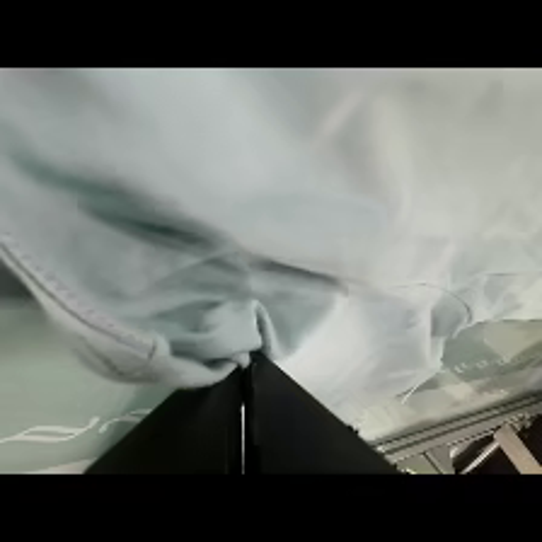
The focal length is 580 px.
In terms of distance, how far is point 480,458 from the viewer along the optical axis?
0.592 meters

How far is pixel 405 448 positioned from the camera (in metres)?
0.396

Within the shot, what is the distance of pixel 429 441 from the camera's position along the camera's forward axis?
412 mm

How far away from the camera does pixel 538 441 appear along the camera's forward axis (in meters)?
0.562

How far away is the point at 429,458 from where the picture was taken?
1.377 feet
